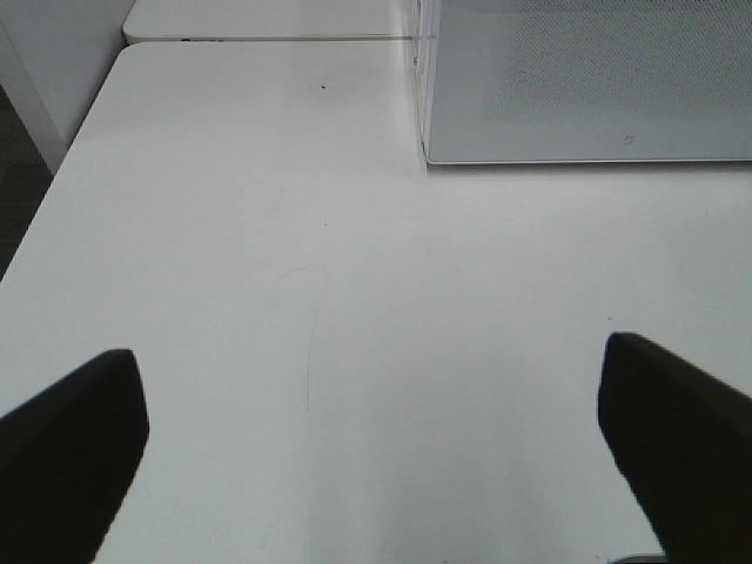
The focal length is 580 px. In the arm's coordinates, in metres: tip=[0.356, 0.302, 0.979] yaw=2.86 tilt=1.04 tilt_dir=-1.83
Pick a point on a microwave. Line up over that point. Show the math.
Microwave: at (586, 82)
Where the gripper would land: below the picture
Gap right in the picture ≈ 0.171 m
Gap up in the picture ≈ 0.355 m
Picture right, in the arm's axes = (cos(yaw), sin(yaw)) = (cos(2.86), sin(2.86)) = (-0.961, 0.278)
Picture up, in the arm's axes = (-sin(yaw), cos(yaw)) = (-0.278, -0.961)
Move = gap right * picture right + gap up * picture up = 0.171 * (-0.961, 0.278) + 0.355 * (-0.278, -0.961) = (-0.263, -0.294) m
Goal = tip + move = (0.356, 0.302) + (-0.263, -0.294) = (0.093, 0.008) m
Distance to move = sqrt((-0.263)^2 + (-0.294)^2) = 0.394 m
Lined up before moving (within 0.02 m)? 0.394 >= 0.02, so no
